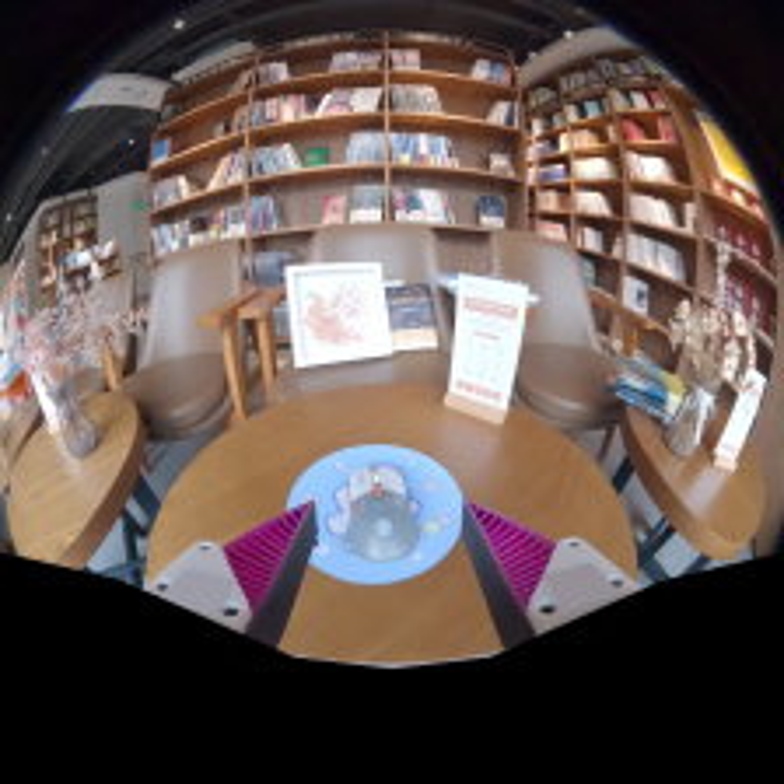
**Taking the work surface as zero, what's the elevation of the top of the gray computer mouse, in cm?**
Approximately 4.9 centimeters.

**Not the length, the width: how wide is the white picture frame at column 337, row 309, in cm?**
Approximately 26.7 centimeters.

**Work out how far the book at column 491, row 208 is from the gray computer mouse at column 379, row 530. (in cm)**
Approximately 202.7 centimeters.

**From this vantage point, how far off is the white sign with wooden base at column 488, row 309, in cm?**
Approximately 41.1 centimeters.

